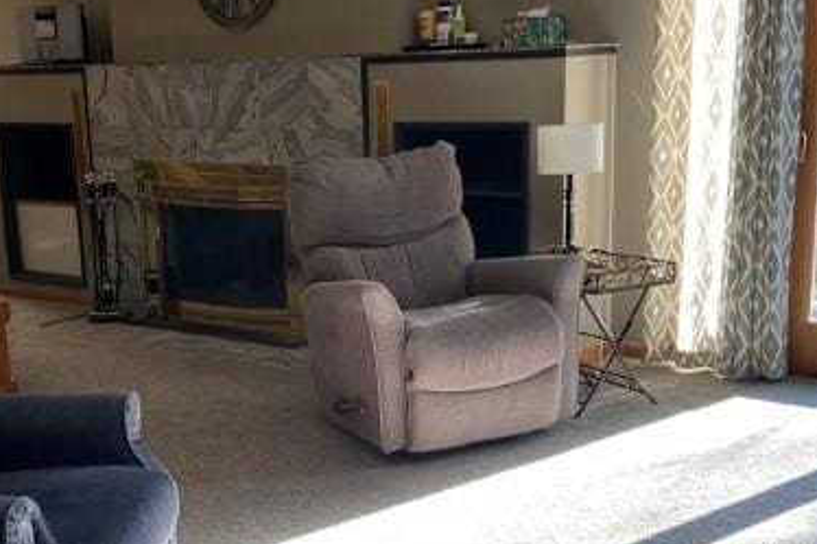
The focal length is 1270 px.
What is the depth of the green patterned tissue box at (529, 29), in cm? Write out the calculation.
Endpoints: (502, 29), (566, 29)
Real size ≈ 27.8 cm
Size in pixels = 566 − 502 = 64 px
Depth = focal length × real size ÷ size in pixels = 1270 × 27.8 ÷ 64 = 551.7 cm
